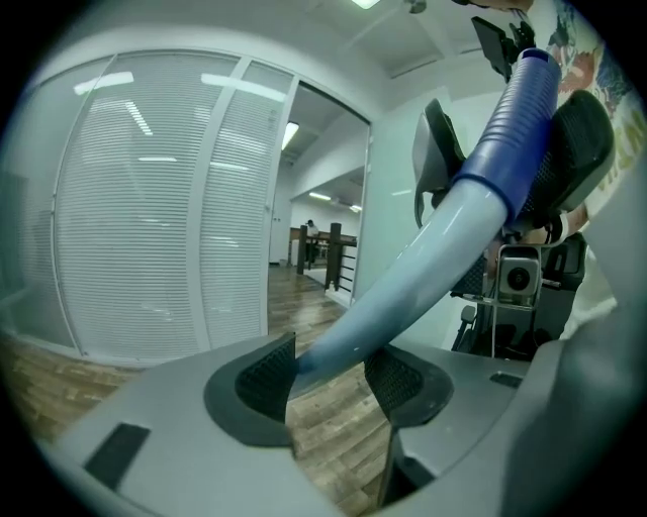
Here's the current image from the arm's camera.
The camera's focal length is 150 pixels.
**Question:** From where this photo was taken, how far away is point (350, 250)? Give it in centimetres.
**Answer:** Point (350, 250) sits about 270.4 centimetres away.

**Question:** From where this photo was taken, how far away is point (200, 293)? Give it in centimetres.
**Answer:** Point (200, 293) sits about 84.9 centimetres away.

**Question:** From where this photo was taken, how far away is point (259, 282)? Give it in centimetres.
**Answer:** Point (259, 282) sits about 108.9 centimetres away.

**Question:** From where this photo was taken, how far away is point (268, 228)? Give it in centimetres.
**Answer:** Point (268, 228) sits about 105.8 centimetres away.

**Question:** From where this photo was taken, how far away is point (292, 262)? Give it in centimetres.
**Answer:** Point (292, 262) sits about 529.2 centimetres away.

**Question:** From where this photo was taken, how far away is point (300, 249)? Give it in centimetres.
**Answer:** Point (300, 249) sits about 412.7 centimetres away.

